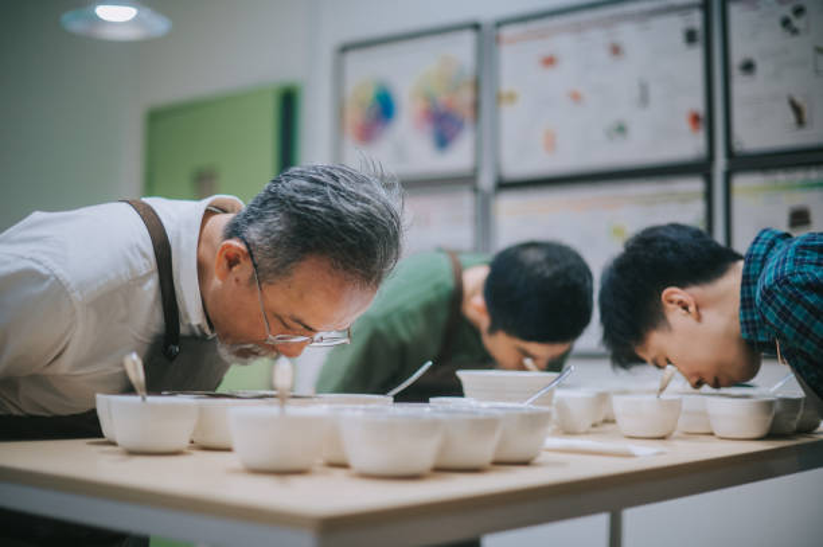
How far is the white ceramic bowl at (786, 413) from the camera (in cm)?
150.1
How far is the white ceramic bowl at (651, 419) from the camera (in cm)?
138.6
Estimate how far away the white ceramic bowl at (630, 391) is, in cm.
185.7
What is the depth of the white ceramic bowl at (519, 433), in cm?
95.7
